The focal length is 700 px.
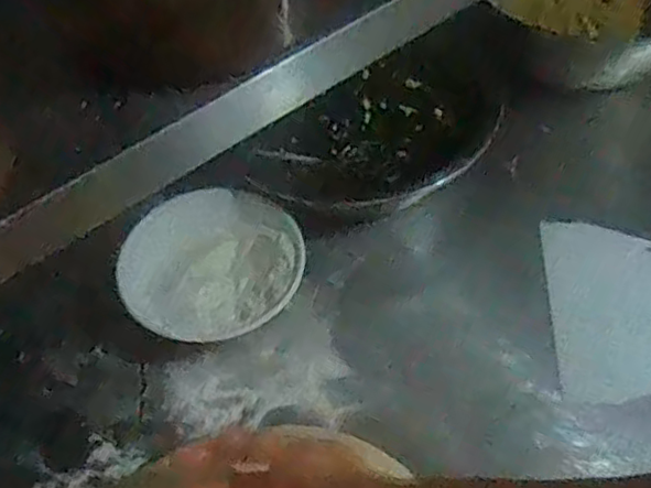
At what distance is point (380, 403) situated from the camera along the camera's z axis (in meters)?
0.58

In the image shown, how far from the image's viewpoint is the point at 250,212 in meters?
0.67

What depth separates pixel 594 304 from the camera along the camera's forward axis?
2.075ft

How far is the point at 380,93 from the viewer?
0.77 meters

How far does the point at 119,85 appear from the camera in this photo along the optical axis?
2.043 ft

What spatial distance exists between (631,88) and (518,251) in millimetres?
249

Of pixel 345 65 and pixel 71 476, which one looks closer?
pixel 71 476

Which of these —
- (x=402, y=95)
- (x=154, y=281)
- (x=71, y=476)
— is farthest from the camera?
(x=402, y=95)

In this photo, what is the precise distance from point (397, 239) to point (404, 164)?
10.5 cm

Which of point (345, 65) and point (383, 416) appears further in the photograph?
point (345, 65)

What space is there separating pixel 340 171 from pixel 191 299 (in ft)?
0.70

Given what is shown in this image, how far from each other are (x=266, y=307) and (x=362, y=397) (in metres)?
0.11

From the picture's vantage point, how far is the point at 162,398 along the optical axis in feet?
1.96

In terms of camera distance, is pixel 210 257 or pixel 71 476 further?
pixel 210 257

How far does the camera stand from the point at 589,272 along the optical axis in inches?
25.60

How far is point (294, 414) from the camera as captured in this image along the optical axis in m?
0.58

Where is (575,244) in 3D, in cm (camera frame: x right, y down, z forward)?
(24.1, 0.1, 66.7)

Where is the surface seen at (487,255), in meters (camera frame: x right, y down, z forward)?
(0.158, 0.012, 0.675)

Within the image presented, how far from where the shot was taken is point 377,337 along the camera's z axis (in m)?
0.62

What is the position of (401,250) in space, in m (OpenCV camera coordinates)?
(0.074, 0.008, 0.680)

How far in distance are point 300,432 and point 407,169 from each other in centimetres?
31.9

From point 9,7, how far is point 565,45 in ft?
1.74

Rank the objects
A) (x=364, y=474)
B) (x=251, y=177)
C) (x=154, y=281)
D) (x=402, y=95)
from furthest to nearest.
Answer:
(x=402, y=95) → (x=251, y=177) → (x=154, y=281) → (x=364, y=474)
